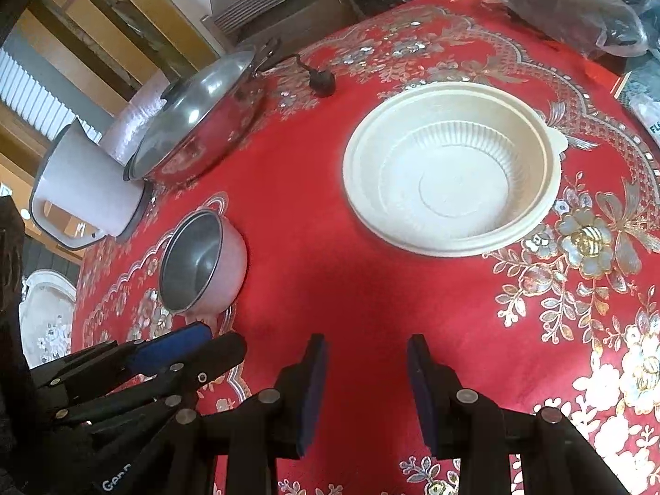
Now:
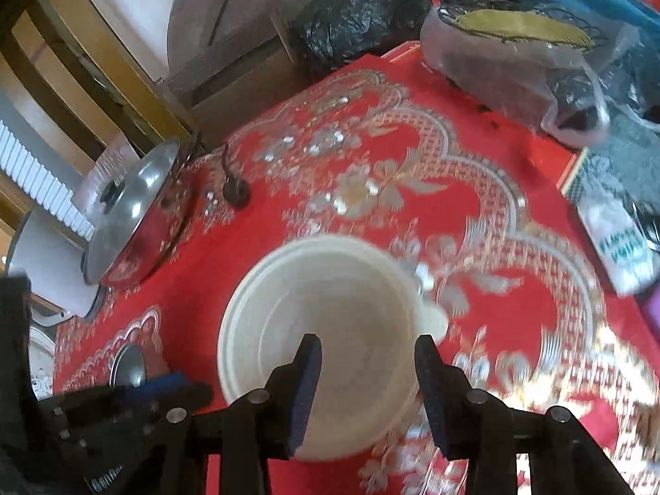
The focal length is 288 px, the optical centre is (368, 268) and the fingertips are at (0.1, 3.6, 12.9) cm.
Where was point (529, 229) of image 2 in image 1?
[596, 114]
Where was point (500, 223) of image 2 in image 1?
[574, 106]
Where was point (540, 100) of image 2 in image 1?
[594, 27]
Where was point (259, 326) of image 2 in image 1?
[378, 167]
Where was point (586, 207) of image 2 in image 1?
[636, 104]
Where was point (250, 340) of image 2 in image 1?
[374, 177]
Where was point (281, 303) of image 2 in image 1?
[399, 147]
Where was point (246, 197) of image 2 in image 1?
[333, 86]
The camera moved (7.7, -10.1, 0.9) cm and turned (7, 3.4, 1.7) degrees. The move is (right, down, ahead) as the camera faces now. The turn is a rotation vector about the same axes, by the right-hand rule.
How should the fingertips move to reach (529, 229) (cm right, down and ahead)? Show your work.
Match in image 1: (596, 114)
Lens distortion: too large to triangulate
Depth by eye ≈ 20.2 cm
Right of the camera ≈ 12.8 cm
Down from the camera ≈ -3.1 cm
Offset = (right, down, depth) - fingertips = (12.8, -3.1, 20.2) - (0.1, 3.6, 12.9) = (12.7, -6.7, 7.3) cm
If I closed now, would that point be between the fingertips? no
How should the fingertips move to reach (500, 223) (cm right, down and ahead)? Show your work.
Match in image 1: (574, 106)
Lens distortion: too large to triangulate
Depth by eye ≈ 21.1 cm
Right of the camera ≈ 10.6 cm
Down from the camera ≈ -3.6 cm
Offset = (right, down, depth) - fingertips = (10.6, -3.6, 21.1) - (0.1, 3.6, 12.9) = (10.5, -7.2, 8.2) cm
If I closed now, would that point be between the fingertips? no
